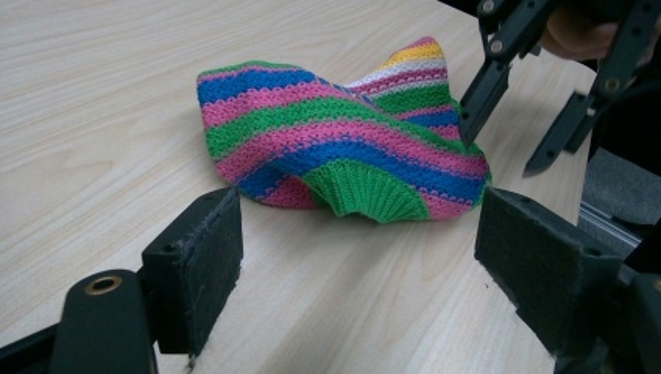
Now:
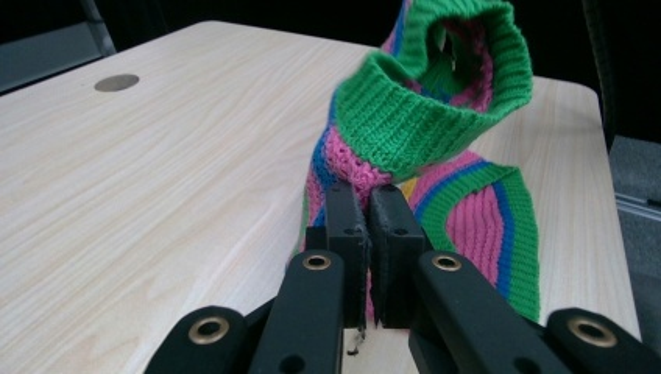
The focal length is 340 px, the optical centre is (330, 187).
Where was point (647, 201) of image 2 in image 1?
[612, 218]
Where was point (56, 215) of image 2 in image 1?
[45, 45]
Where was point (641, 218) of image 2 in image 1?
[601, 232]
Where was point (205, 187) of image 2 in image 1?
[202, 59]
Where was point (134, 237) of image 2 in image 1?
[123, 83]
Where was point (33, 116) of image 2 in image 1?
out of view
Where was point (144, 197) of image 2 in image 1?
[139, 52]
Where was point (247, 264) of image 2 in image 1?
hidden
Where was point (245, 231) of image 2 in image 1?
hidden
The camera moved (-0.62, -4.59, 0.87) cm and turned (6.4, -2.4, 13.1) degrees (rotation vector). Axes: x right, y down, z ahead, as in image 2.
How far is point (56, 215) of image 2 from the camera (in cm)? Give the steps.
In image 1: (45, 45)
Lens distortion: small
Corrected for the turn = (45, 45) rotated by (-6.4, 2.4, -13.1) degrees = (57, 153)
Disparity in y = 153 - 215 = -62 px
Pixels from centre = 153 - 187 = -34 px
Depth = (focal length · move down - pixels from centre · move ahead) / disparity = (340 · (-4.59) - (-34) · 0.87) / (-62) = (-1560.6 - (-29.58)) / (-62) = -1531.02 / (-62) = 24.7 cm
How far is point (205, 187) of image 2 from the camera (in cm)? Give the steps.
In image 1: (202, 59)
Lens distortion: small
Corrected for the turn = (202, 59) rotated by (-6.4, 2.4, -13.1) degrees = (201, 131)
Disparity in y = 131 - 187 = -56 px
Pixels from centre = 131 - 187 = -56 px
Depth = (focal length · move down - pixels from centre · move ahead) / disparity = (340 · (-4.59) - (-56) · 0.87) / (-56) = (-1560.6 - (-48.72)) / (-56) = -1511.88 / (-56) = 27.0 cm
